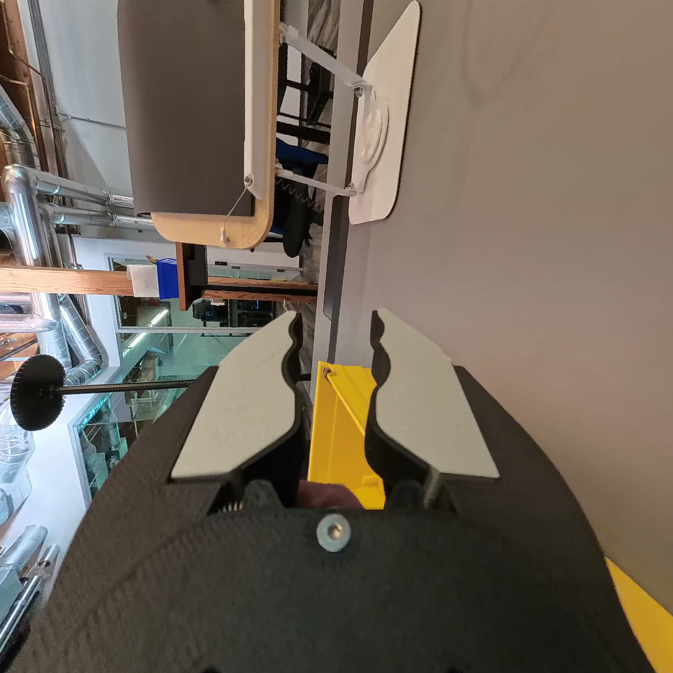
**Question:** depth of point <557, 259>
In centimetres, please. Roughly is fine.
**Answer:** ~18 cm

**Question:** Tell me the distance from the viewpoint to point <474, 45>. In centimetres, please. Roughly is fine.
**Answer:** ~24 cm

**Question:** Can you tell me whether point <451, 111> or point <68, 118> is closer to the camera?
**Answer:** point <451, 111>

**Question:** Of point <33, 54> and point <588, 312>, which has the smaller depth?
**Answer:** point <588, 312>

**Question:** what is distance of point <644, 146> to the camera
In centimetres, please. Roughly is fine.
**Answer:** ~14 cm

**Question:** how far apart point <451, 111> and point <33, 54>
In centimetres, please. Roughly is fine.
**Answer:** ~511 cm

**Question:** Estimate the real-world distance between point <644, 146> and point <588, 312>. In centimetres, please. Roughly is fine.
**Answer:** ~8 cm

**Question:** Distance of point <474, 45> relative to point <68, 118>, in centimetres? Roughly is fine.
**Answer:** ~513 cm

